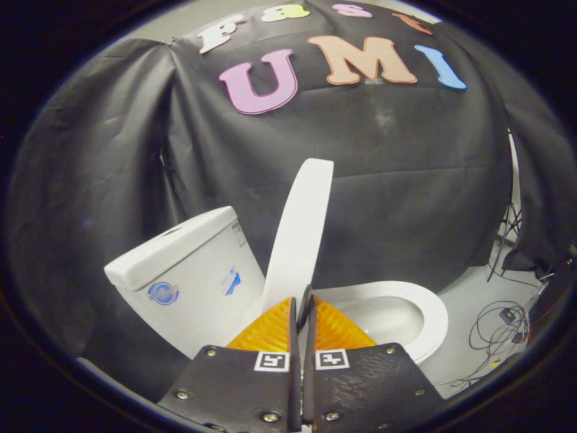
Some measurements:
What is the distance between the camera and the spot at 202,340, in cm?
26.6
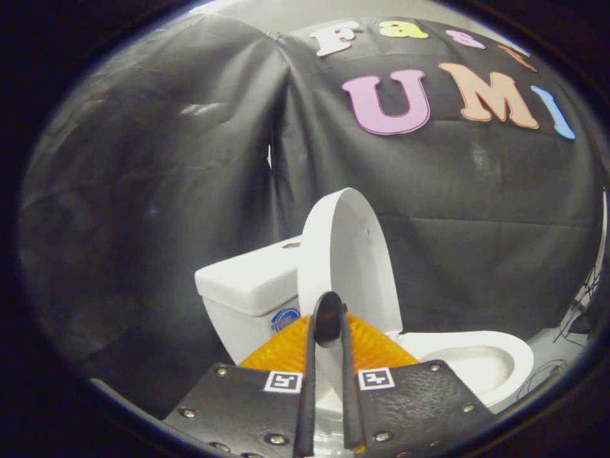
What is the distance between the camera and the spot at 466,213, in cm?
52.7
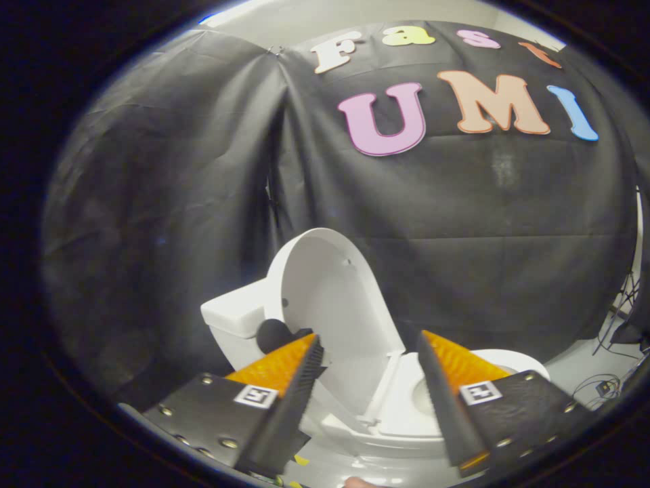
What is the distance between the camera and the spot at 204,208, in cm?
56.7
